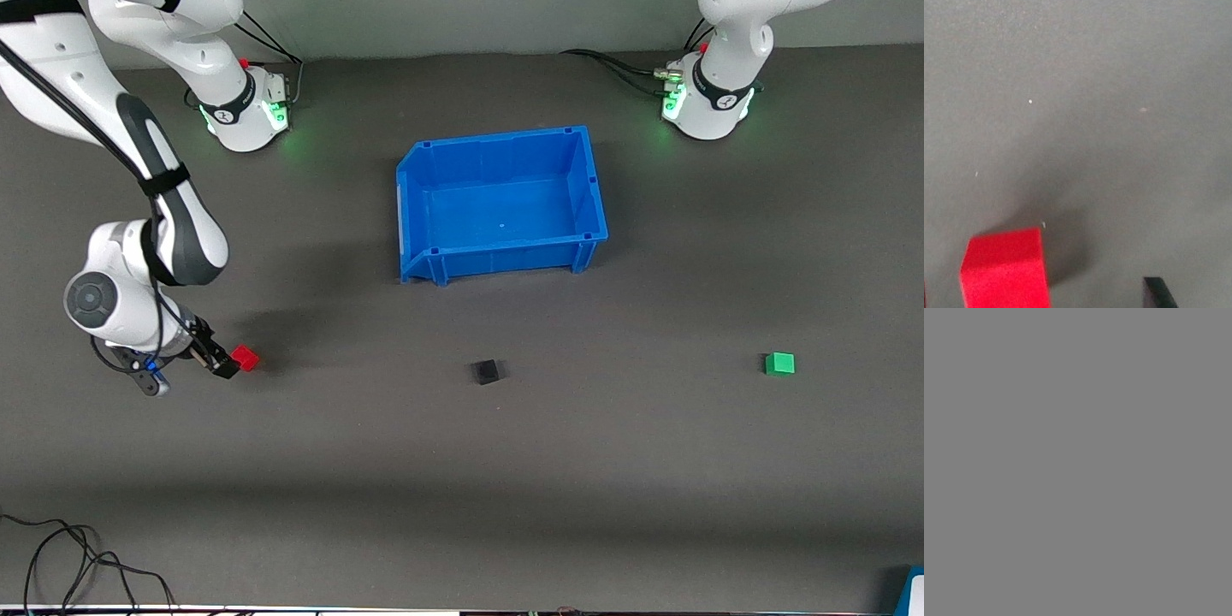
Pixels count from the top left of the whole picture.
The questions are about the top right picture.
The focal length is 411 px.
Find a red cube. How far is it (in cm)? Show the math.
Location: (1008, 288)
Opposite edges: (962, 293), (1046, 280)
Size in the image = √((1046 - 962)² + (293 - 280)²) = 85 px
Physical size ≈ 3.3 cm
Distance from the camera = focal length · physical size / size in the image = 411 · 3.3 / 85 = 16.0 cm
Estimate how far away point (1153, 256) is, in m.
0.21
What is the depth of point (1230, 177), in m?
0.20
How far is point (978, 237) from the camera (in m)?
0.20
